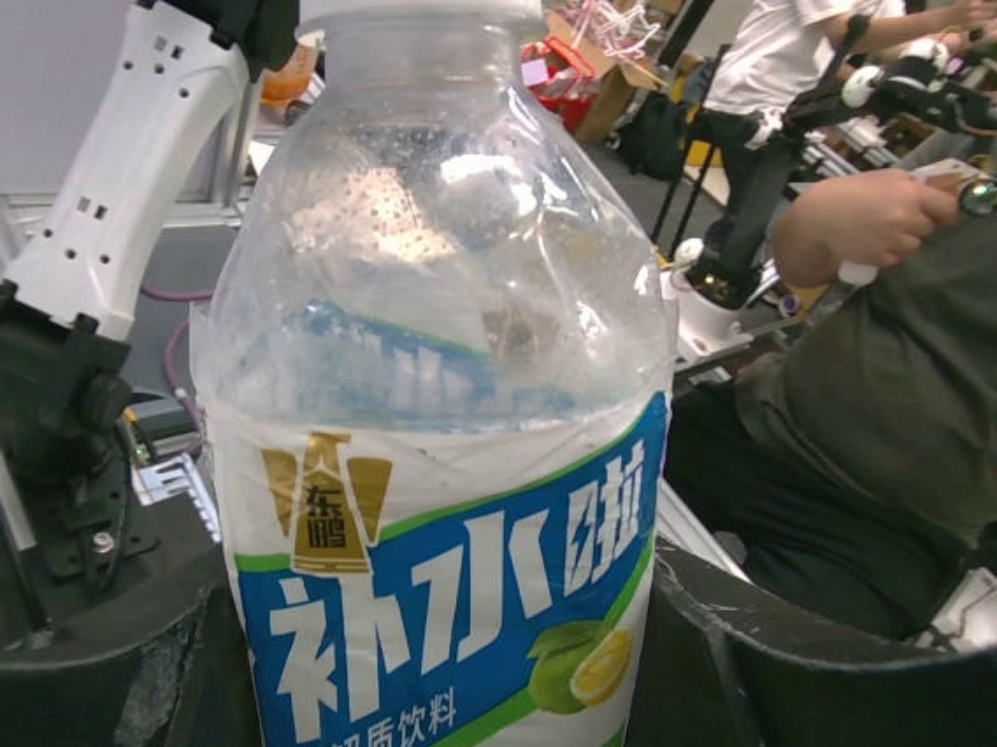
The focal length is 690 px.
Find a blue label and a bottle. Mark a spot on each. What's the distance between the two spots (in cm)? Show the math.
Blue label: pixel (381, 665), depth ≈ 9.1 cm
Bottle: pixel (432, 355), depth ≈ 8.2 cm
Difference in the image plane ≈ 4.1 cm
Depth difference = 9.1 - 8.2 = 0.9 cm
Total distance = √(difference in the image plane² + depth difference²) = √(4.1² + 0.9²) = 4.2 cm
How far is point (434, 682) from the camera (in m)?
0.092
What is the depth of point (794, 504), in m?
0.931
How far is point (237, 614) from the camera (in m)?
0.098
